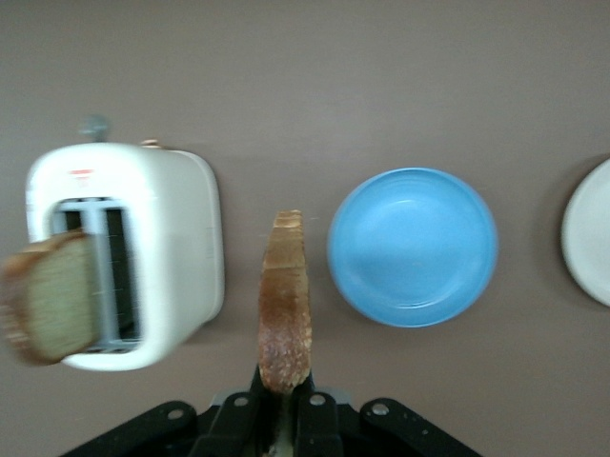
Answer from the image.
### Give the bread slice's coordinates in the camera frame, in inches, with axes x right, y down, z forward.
(-0.3, 1.0, 5.3)

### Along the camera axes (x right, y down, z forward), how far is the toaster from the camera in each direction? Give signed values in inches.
(-5.4, 0.9, 13.6)

